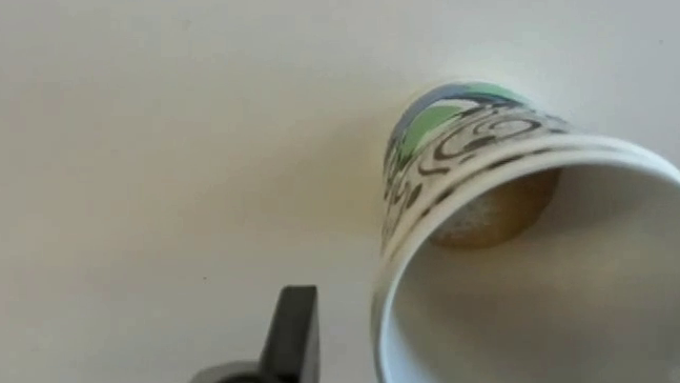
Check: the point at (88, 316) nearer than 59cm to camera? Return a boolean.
true
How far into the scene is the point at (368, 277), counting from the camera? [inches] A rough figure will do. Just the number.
12
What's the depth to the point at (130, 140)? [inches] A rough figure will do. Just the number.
11
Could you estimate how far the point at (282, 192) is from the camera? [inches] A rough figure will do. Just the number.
12
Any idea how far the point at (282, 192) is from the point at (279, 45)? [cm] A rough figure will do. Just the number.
6
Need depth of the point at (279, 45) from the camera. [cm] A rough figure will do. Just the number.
27
